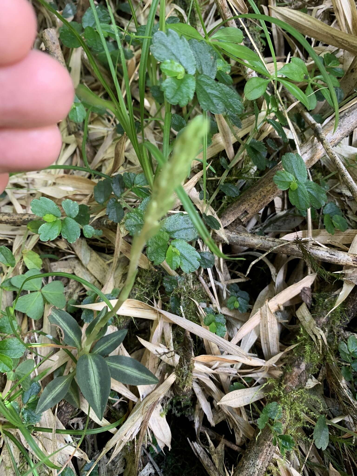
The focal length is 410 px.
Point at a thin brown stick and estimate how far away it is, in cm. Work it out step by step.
Location: (53, 45)
Opposite edges: (46, 28), (64, 67)
Size in the image = √((64 − 46)² + (67 − 28)²) = 43 px
Real size ≈ 3.0 cm
Depth = focal length × real size / size in the image = 410 × 3.0 / 43 = 28.6 cm
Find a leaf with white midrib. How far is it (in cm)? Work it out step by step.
Location: (94, 381)
Opposite edges: (89, 354), (101, 419)
Size in the image = √((101 − 89)² + (419 − 354)²) = 66 px
Real size ≈ 3.4 cm
Depth = focal length × real size / size in the image = 410 × 3.4 / 66 = 21.1 cm
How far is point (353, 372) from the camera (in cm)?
25.7
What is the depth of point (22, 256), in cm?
27.8
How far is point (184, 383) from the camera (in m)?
0.248
